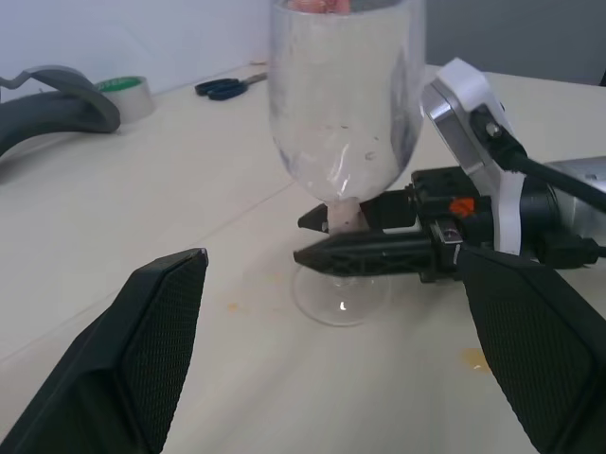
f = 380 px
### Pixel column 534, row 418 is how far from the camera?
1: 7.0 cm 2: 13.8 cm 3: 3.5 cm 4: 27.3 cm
1

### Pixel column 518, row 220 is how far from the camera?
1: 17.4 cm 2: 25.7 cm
1

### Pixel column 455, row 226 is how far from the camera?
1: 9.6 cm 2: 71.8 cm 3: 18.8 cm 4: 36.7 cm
3

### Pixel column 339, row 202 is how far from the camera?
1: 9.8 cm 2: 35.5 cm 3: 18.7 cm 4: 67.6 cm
3

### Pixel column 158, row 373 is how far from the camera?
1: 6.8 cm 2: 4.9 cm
1

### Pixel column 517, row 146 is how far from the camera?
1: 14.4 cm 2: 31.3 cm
1

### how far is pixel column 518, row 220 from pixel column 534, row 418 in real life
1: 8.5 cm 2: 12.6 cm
2

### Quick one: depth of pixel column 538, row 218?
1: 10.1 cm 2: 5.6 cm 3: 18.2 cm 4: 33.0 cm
3

